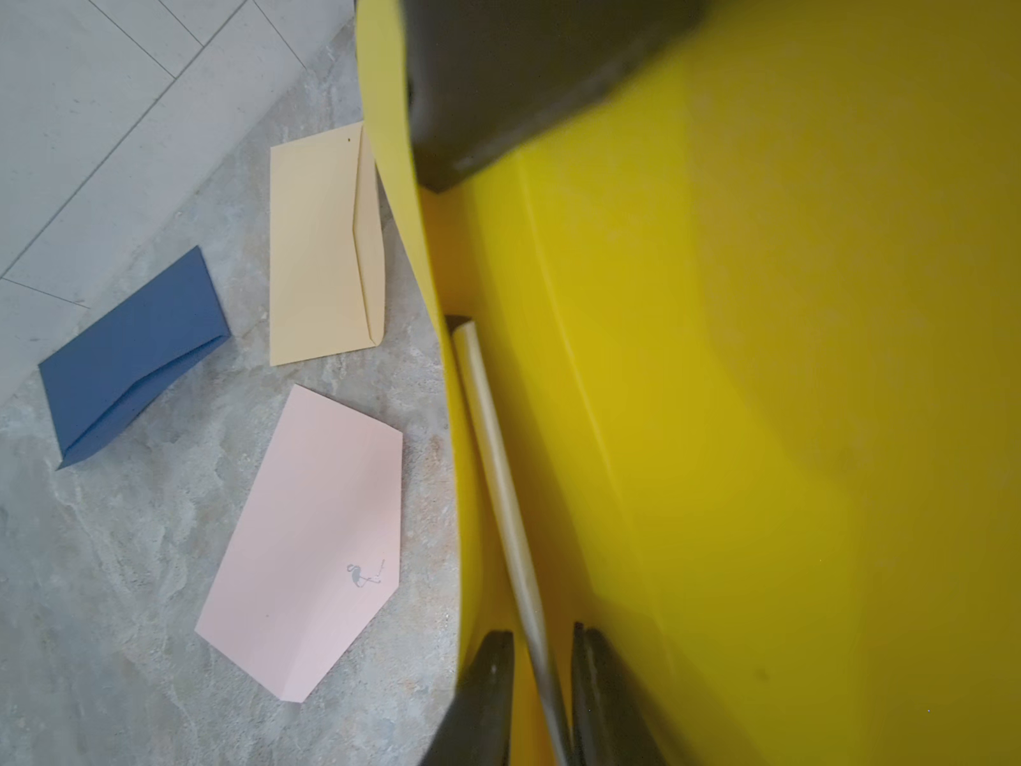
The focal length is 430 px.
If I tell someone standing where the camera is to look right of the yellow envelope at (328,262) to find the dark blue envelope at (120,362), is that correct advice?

no

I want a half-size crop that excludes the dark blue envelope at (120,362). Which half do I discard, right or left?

left

